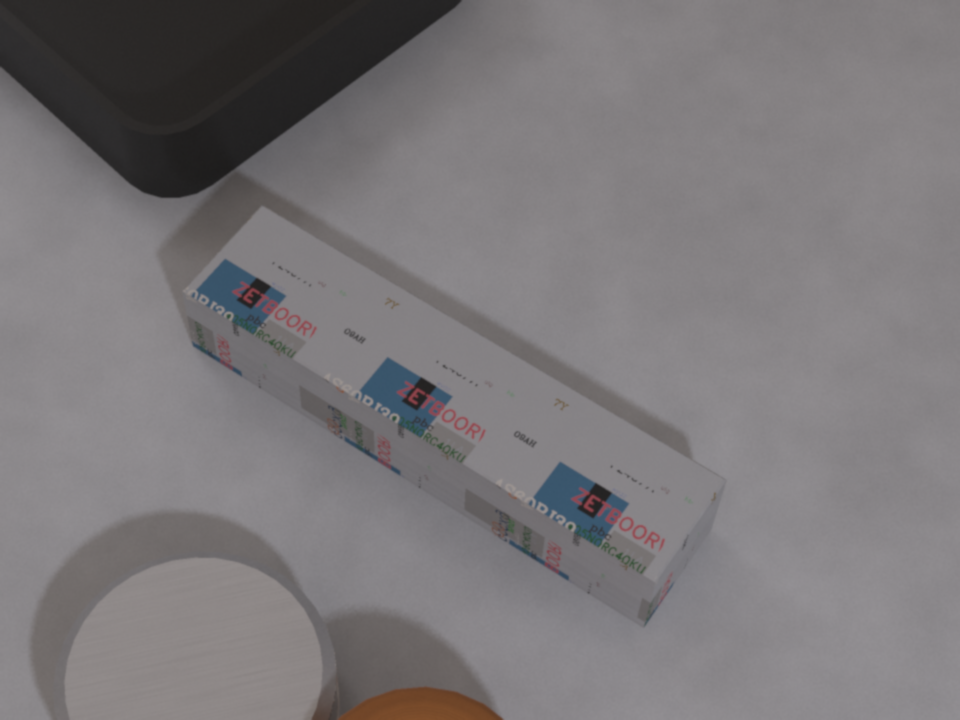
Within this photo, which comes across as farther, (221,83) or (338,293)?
(221,83)

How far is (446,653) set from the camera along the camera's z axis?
23.81 inches

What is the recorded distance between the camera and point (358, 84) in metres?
0.73

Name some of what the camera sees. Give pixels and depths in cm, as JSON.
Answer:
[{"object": "box", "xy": [454, 413], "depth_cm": 60.8}]

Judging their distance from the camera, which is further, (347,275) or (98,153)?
(98,153)

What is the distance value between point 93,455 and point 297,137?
0.498 feet

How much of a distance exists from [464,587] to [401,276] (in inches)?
4.93

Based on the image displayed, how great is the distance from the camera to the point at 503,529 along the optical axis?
619 millimetres

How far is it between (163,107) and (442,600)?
0.750ft

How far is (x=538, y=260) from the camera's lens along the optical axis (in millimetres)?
686

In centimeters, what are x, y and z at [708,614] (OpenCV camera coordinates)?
(7.5, 8.4, 61.5)

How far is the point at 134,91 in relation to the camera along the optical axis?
71.7 centimetres

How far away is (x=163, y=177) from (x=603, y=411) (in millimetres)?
192

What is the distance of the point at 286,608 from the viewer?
0.57 m

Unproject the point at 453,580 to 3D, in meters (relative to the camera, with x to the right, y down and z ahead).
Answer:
(-0.009, 0.073, 0.618)

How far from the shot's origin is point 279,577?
22.88 inches

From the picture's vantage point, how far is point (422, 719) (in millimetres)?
526

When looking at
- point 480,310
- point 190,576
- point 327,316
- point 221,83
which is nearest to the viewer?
point 190,576
